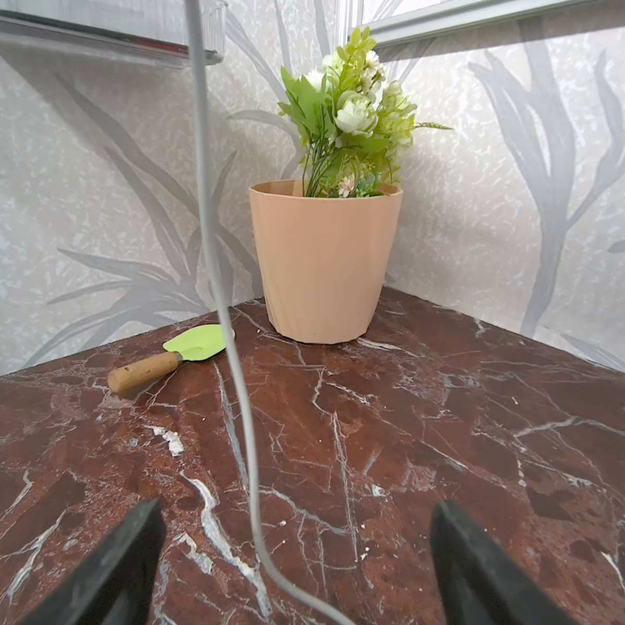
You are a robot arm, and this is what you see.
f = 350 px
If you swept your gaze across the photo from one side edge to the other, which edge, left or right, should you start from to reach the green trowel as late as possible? Right
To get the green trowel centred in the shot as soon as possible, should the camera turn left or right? Left
